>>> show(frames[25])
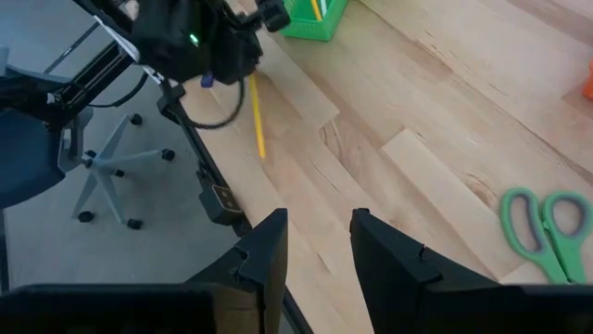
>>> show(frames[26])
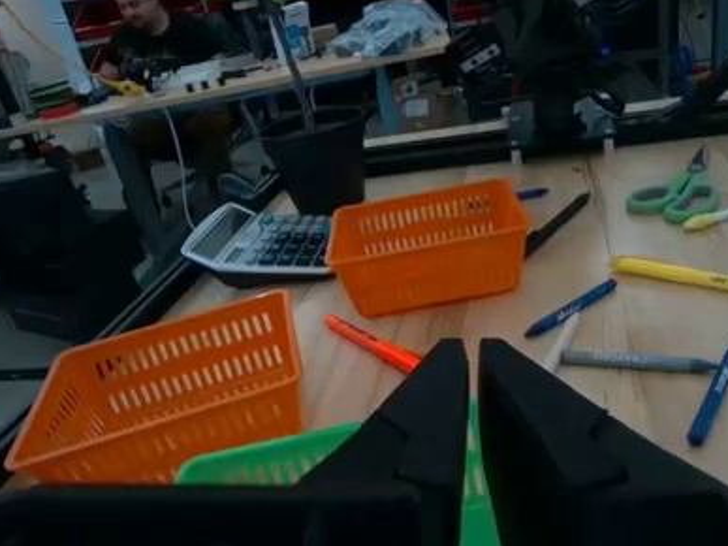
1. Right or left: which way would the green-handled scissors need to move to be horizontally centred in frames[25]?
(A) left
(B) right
(A)
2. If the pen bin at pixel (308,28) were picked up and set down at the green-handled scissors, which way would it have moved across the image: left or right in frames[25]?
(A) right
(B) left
(A)
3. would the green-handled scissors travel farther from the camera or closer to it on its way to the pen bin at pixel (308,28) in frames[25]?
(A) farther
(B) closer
(A)
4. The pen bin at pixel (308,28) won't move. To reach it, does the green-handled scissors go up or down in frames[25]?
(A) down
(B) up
(B)
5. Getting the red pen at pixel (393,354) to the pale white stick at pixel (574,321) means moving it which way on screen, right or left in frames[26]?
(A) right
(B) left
(A)
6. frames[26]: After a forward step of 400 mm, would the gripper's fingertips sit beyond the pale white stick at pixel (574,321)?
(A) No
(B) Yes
(B)
